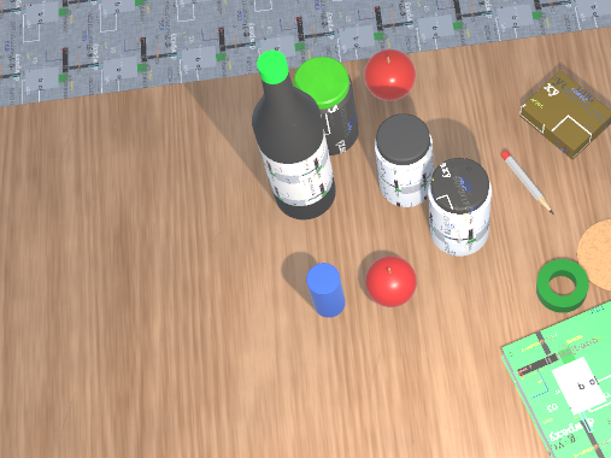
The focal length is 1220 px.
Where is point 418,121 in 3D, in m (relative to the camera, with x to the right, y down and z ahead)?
(0.129, -0.123, 1.383)

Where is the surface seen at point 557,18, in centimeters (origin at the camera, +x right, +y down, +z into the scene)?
(51.8, -43.3, 247.8)

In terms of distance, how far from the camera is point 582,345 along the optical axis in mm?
1350

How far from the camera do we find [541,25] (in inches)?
97.45

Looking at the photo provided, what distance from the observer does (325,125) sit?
1444mm

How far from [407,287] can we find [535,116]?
27.8 centimetres

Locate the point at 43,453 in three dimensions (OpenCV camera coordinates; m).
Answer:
(-0.296, 0.255, 1.405)

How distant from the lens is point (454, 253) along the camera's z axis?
143.4 cm

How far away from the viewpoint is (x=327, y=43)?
2.514m

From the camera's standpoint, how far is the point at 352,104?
1.445 meters

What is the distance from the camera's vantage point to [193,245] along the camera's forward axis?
4.890 ft

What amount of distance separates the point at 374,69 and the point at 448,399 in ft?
1.366

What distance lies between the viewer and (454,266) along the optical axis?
1440 millimetres

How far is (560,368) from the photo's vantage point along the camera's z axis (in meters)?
1.342
